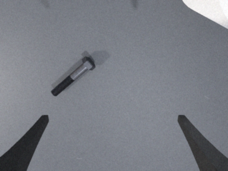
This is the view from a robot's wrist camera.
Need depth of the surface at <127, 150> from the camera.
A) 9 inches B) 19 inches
A) 9 inches
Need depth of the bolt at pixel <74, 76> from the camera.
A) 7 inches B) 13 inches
A) 7 inches
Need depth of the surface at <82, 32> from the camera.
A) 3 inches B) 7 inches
B) 7 inches
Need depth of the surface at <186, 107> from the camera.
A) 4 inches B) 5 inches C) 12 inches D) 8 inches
D) 8 inches
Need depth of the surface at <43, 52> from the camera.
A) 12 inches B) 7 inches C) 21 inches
B) 7 inches
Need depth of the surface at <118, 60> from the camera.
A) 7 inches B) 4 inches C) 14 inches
A) 7 inches
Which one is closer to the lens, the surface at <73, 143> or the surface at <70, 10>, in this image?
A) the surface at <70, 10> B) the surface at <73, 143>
A) the surface at <70, 10>
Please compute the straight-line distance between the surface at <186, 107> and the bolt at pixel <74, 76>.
5 inches
